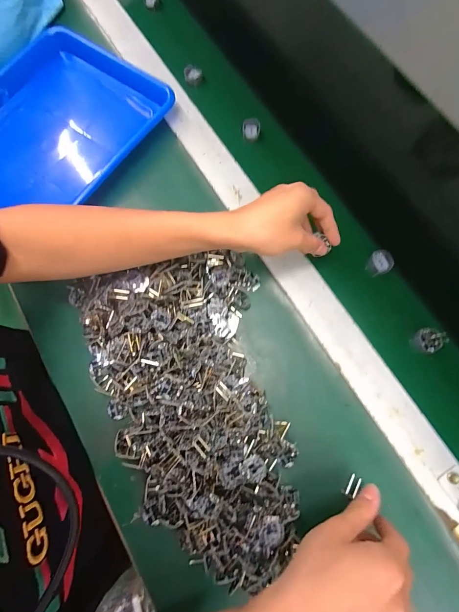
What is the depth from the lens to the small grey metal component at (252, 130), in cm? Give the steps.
Edge pixels: (251, 118), (251, 142)
Actual size parallel to the image plane ≈ 3.5 cm
Size in pixels = 142 - 118 = 24 px
Focal length ≈ 320 px
Distance = focal length · actual size / size in pixels = 320 · 3.5 / 24 = 46.7 cm
